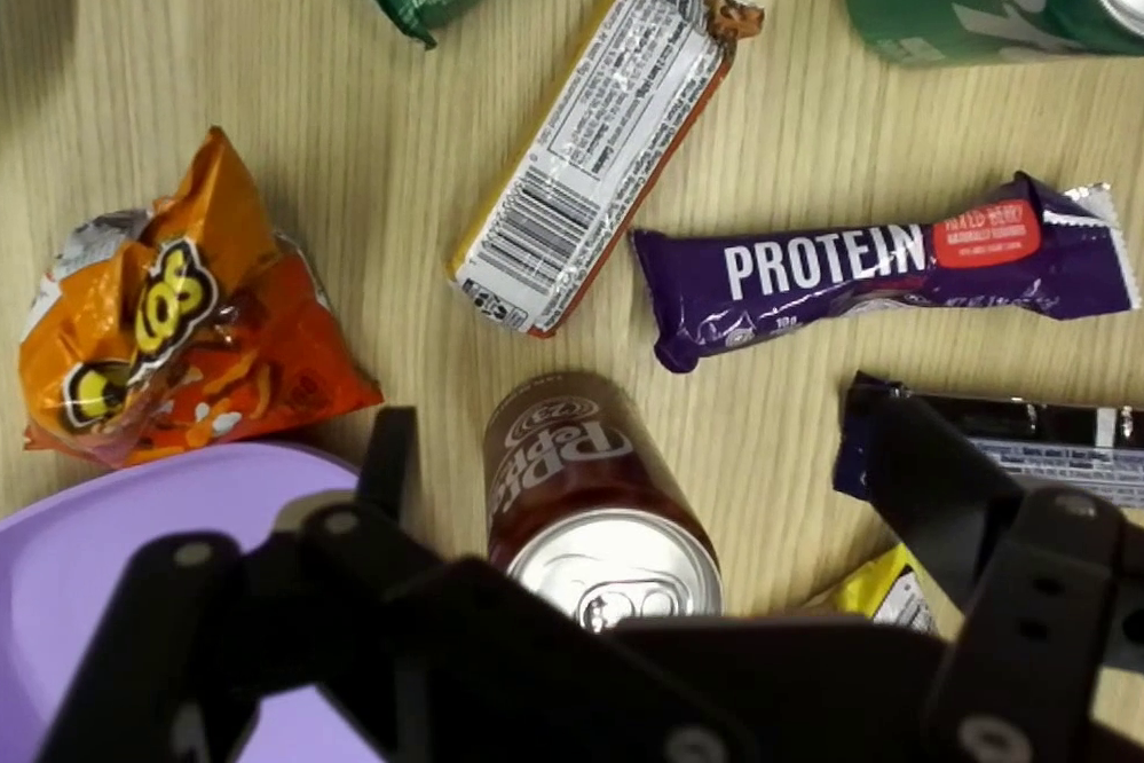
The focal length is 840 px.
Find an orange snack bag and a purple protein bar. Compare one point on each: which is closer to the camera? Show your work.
Orange snack bag: at (187, 339), depth ≈ 22.5 cm
Purple protein bar: at (876, 269), depth ≈ 26.0 cm
Depths: 22.5 < 26.0
Answer: orange snack bag
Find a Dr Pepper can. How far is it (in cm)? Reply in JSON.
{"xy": [572, 478], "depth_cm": 21.1}
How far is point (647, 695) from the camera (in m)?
0.075
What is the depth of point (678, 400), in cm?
29.3
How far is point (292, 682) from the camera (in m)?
0.117
